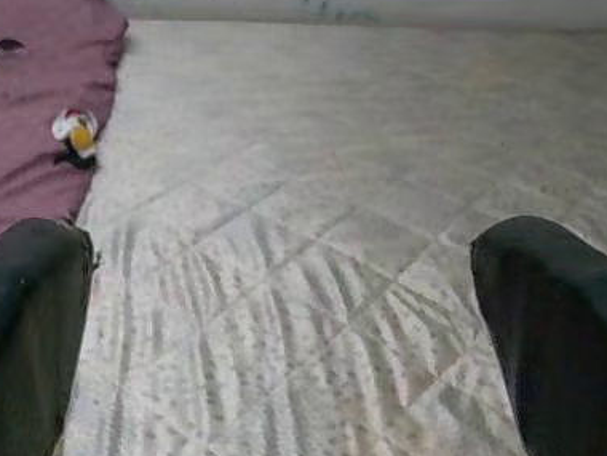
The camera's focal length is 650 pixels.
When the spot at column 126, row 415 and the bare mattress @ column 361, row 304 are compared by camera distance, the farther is the bare mattress @ column 361, row 304.
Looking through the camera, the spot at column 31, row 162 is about 73 cm away.
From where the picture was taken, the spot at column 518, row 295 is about 10 cm away.
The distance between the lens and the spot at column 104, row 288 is 62 cm.
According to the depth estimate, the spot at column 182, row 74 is 103 cm from the camera.
